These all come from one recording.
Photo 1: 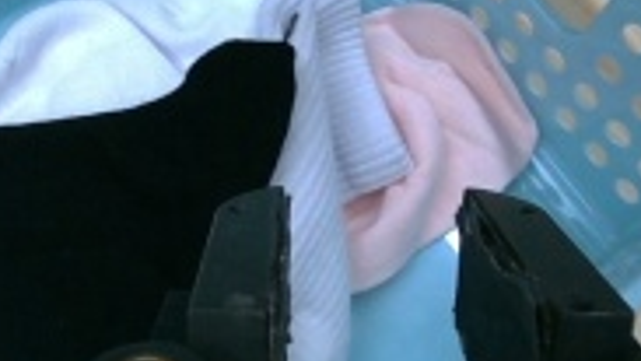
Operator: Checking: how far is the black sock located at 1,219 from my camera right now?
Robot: 232 mm
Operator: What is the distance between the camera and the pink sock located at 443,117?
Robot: 251 mm
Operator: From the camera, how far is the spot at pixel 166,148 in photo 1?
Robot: 217 mm
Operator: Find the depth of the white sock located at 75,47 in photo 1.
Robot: 251 mm
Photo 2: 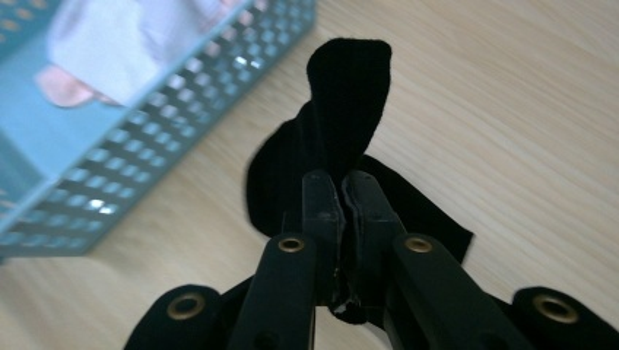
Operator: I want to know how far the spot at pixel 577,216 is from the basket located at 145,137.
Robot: 295 mm
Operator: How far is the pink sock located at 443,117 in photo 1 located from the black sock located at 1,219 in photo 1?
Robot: 143 mm
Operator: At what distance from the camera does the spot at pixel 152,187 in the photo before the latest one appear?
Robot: 219 mm
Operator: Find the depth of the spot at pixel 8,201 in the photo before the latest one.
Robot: 232 mm
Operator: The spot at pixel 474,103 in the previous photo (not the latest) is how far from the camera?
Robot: 254 mm
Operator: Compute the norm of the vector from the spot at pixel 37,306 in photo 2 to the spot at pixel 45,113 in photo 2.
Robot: 154 mm
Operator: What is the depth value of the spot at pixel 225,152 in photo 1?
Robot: 205 mm
